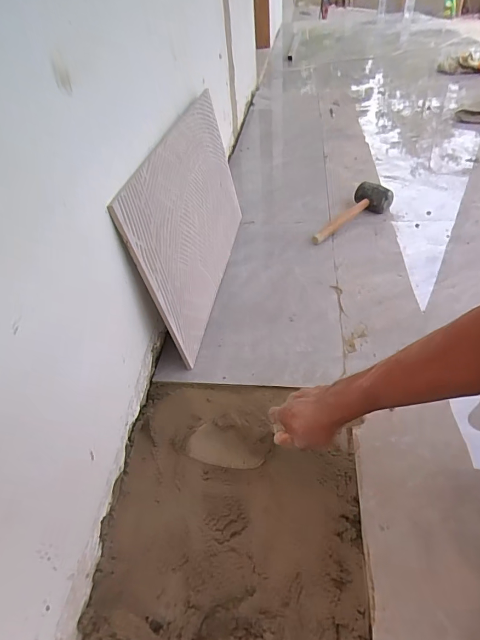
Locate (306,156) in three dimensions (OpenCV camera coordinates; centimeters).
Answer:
(27.0, -66.5, 160.4)

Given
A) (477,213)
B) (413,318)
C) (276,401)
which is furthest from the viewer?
(477,213)

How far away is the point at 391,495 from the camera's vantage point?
0.559 metres

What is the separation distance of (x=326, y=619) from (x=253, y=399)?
0.329 m

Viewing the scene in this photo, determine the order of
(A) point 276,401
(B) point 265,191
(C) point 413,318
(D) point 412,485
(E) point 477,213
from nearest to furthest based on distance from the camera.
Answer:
(D) point 412,485 < (A) point 276,401 < (C) point 413,318 < (E) point 477,213 < (B) point 265,191

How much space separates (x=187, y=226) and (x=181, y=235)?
47mm

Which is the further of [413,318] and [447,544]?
[413,318]

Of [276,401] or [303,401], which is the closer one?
[303,401]

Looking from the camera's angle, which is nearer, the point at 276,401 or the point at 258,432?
the point at 258,432

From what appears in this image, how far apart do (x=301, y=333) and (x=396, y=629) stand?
495mm

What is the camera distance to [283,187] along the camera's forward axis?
140.9cm

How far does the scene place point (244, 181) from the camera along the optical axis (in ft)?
4.705

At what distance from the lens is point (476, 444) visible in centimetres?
60.9

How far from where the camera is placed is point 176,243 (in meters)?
0.732

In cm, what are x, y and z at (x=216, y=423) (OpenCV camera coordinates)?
(-3.8, 17.1, 64.7)

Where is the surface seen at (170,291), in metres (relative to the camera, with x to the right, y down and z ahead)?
(-0.122, -0.050, 0.684)

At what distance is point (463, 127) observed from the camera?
5.334ft

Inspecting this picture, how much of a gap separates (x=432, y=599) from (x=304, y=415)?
25.8cm

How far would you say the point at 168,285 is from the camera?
0.679 metres

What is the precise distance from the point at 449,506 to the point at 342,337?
0.346 meters

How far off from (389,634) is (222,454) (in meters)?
0.303

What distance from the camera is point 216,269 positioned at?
96.6 centimetres

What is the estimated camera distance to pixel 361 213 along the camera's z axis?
45.35 inches
